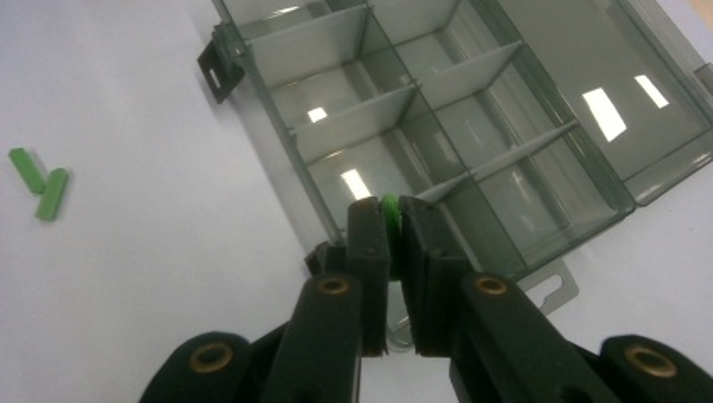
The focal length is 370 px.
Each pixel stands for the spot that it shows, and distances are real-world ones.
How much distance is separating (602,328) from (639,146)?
11.1 cm

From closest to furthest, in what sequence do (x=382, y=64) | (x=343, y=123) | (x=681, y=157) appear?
1. (x=343, y=123)
2. (x=382, y=64)
3. (x=681, y=157)

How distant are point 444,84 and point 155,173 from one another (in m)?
0.15

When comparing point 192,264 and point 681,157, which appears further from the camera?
point 681,157

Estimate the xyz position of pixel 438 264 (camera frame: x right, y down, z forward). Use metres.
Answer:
(0.015, 0.012, 0.067)

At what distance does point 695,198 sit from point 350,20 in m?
0.22

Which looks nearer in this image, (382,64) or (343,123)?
(343,123)

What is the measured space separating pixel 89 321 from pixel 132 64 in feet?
0.43

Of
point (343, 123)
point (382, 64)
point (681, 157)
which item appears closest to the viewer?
point (343, 123)

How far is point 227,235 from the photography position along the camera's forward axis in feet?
0.58

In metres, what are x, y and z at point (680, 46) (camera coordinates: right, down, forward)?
(0.212, -0.102, 0.238)

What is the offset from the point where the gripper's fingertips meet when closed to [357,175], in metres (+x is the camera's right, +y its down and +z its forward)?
(-0.008, -0.020, 0.081)

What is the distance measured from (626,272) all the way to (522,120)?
0.10 m

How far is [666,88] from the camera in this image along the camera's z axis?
230 millimetres

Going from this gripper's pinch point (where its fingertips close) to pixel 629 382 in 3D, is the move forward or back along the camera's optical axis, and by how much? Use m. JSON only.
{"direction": "back", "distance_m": 0.067}

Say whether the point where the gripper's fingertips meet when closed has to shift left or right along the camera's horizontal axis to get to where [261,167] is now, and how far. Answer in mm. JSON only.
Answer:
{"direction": "left", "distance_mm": 58}

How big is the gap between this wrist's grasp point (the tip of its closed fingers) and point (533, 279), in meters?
0.08

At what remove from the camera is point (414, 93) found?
0.17m

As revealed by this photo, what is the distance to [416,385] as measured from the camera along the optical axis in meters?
0.17

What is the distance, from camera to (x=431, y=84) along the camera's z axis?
0.17 meters

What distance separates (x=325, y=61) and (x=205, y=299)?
0.14m

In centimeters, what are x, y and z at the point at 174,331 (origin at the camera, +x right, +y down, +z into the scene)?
(-8.2, 5.9, 16.4)

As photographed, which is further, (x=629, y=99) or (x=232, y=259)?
(x=629, y=99)

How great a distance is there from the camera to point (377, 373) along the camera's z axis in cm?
16.9

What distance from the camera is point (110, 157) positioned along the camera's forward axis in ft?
0.60

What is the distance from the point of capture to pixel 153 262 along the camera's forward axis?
0.17 metres

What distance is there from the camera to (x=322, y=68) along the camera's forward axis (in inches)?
8.01
